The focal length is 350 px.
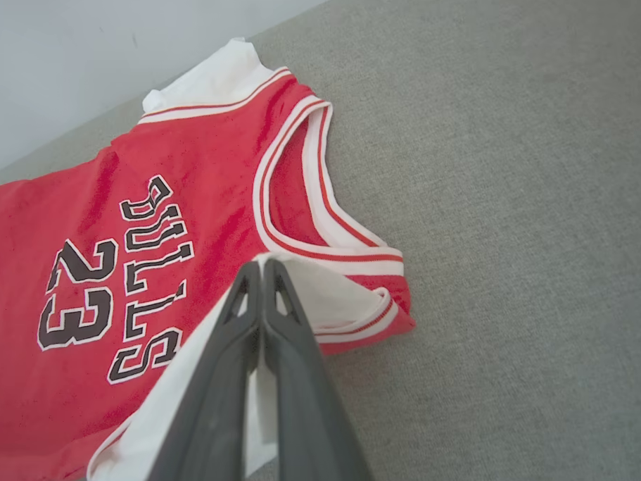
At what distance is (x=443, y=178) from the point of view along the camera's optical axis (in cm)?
23.2

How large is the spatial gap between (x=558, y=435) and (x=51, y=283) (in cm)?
36.6

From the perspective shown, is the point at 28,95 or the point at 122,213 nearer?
the point at 122,213

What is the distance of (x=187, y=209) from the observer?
0.864 ft

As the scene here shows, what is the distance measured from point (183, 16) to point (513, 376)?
60.7 cm

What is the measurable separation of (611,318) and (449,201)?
10.1 cm

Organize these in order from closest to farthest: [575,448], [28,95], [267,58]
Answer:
[575,448], [267,58], [28,95]

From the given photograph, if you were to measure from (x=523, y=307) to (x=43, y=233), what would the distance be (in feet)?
1.290

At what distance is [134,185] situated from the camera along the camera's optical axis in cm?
29.4

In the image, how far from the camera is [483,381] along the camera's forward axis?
0.593ft

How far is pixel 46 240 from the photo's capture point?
0.293m

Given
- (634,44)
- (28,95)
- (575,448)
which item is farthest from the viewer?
(28,95)

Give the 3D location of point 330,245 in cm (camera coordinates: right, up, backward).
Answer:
(0.6, -0.3, -21.9)

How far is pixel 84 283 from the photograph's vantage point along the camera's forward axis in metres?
0.257

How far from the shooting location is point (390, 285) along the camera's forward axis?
0.194 metres

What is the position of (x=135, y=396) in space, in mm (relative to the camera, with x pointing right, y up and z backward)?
(-121, -102, -203)

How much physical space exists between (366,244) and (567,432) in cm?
13.4

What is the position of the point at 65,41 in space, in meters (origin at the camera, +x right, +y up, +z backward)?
(-0.389, 0.309, -0.482)

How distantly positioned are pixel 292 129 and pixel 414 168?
93 millimetres

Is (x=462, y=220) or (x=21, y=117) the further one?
(x=21, y=117)

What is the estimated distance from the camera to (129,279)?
0.248 m

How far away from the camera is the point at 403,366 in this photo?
0.190 m

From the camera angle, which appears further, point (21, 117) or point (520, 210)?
point (21, 117)
